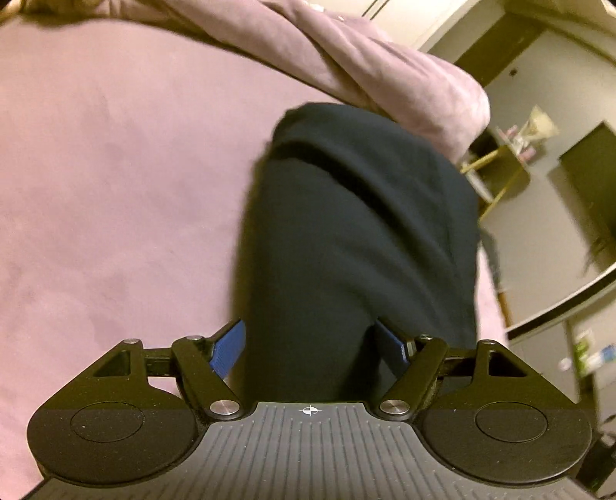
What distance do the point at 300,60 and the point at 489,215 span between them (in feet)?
6.320

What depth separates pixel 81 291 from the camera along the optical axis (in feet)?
0.518

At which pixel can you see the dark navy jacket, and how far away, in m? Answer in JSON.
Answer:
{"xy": [357, 239], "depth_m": 0.170}

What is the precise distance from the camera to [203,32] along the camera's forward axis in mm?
463

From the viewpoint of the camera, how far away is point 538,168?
1.494 m

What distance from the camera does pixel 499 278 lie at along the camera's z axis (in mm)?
1577

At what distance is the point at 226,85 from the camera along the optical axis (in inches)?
15.92

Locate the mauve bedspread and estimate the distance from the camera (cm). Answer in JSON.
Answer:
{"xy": [116, 192], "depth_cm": 21.4}

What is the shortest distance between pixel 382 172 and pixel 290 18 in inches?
21.08

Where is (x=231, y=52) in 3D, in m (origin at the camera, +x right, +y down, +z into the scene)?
(-0.161, -0.420, 0.483)

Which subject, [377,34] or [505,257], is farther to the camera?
[505,257]

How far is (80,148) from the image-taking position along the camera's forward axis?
210mm

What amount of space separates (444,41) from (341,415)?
3896 mm

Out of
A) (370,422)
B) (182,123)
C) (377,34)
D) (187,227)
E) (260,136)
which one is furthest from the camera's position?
(377,34)

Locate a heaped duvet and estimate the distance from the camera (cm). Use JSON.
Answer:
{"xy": [384, 69], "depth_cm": 51.4}

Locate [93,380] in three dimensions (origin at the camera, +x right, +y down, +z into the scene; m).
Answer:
(-0.061, 0.037, 0.058)

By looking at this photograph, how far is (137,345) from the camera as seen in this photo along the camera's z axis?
3.26 inches

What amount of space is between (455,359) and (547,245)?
6.342 feet

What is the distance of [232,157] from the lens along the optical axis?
12.57 inches

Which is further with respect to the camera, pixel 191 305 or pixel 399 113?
pixel 399 113
